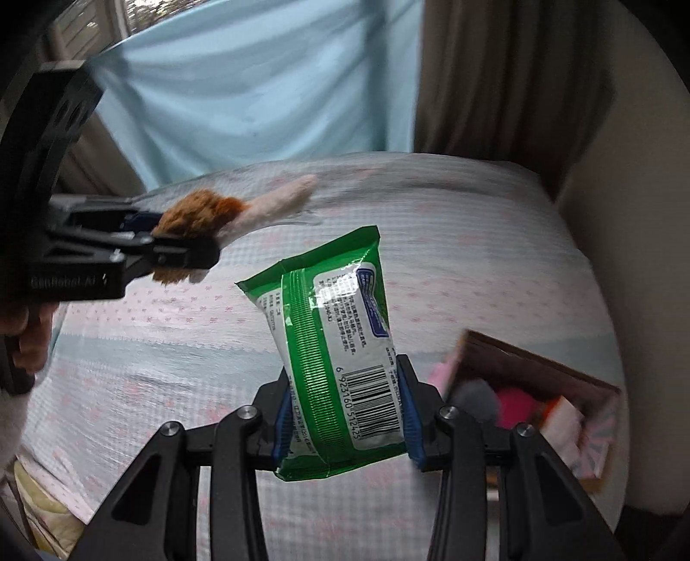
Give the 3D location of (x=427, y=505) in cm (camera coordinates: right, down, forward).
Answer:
(11.9, 30.1, 27.6)

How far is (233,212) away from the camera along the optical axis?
152 mm

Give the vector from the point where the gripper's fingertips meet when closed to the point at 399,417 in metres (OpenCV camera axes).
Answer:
(0.021, 0.014, -0.030)

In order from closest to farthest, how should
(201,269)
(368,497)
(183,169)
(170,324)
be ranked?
(201,269)
(368,497)
(170,324)
(183,169)

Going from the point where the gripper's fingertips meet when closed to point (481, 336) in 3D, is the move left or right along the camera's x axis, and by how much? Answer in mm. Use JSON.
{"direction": "right", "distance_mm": 175}

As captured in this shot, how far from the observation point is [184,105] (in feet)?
2.123

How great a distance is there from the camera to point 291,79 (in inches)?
25.15

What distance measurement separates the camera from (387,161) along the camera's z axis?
58.7 cm

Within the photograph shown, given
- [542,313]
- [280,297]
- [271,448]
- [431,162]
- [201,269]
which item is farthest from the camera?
[431,162]

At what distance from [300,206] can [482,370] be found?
349 mm

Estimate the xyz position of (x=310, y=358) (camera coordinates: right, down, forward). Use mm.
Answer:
(-14, 26, 106)

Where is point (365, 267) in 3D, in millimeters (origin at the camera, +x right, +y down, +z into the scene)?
(10, -13, 123)

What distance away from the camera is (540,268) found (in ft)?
1.473

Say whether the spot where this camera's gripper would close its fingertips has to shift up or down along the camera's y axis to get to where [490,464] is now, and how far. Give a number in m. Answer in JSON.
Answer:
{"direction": "down", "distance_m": 0.019}

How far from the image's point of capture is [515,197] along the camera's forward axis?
55.1 centimetres

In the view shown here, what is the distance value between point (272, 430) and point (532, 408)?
0.381 m

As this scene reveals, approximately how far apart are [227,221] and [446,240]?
17.82 inches

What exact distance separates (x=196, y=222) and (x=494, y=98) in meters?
0.803

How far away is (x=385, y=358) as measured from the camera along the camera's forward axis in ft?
0.351

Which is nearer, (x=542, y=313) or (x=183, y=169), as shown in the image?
(x=542, y=313)

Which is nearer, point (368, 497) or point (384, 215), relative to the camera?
point (368, 497)

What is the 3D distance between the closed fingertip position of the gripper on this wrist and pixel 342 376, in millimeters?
26

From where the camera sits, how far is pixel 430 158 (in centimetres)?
58.6

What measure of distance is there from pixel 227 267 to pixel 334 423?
0.506 meters

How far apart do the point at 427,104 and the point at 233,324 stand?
74.1cm

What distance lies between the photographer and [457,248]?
490mm

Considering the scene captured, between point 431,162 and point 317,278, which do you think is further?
point 431,162
